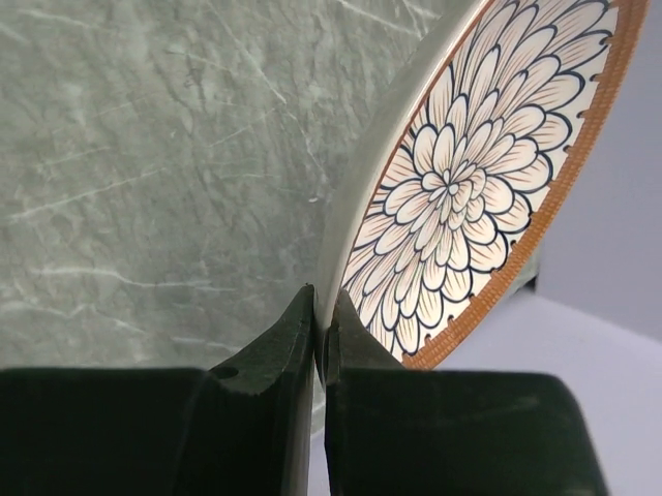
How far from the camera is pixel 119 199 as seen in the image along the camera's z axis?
0.833 ft

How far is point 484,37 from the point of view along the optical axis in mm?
142

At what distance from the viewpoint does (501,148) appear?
0.669 feet

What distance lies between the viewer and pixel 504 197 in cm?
23.1

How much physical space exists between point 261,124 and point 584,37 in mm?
206

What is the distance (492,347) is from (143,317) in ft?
1.64

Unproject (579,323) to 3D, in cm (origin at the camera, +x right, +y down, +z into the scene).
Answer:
(37.5, 12.2, 62.8)

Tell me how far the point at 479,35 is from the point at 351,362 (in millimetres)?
121

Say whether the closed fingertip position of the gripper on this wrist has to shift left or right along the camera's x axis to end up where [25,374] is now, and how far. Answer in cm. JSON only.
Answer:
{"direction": "left", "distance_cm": 2.1}

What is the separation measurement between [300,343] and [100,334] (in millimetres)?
238

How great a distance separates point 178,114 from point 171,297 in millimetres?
128

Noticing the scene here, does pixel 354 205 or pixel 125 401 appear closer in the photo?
pixel 125 401

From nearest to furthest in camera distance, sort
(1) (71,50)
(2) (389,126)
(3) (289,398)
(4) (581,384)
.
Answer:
1. (3) (289,398)
2. (2) (389,126)
3. (1) (71,50)
4. (4) (581,384)

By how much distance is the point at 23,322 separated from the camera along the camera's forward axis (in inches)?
9.48

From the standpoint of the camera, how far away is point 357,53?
0.33 metres

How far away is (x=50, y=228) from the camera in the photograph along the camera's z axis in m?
0.23

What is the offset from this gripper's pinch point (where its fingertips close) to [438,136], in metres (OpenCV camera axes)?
(0.044, -0.061, 0.010)

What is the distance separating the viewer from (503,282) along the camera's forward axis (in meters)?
0.25

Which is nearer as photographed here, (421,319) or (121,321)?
(421,319)

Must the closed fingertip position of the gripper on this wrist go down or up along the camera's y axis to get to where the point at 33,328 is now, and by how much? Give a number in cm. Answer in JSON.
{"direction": "down", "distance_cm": 3.2}

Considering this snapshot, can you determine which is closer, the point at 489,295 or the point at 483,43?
the point at 483,43

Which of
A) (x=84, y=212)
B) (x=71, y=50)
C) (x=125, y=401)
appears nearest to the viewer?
(x=125, y=401)

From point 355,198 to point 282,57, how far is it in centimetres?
23.7

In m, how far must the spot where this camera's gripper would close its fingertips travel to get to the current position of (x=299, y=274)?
0.22

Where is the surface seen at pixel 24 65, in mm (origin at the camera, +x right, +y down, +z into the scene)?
(-162, -93, 208)

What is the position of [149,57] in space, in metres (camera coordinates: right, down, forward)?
(-0.113, -0.113, 0.241)

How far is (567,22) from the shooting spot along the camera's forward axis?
0.16 meters
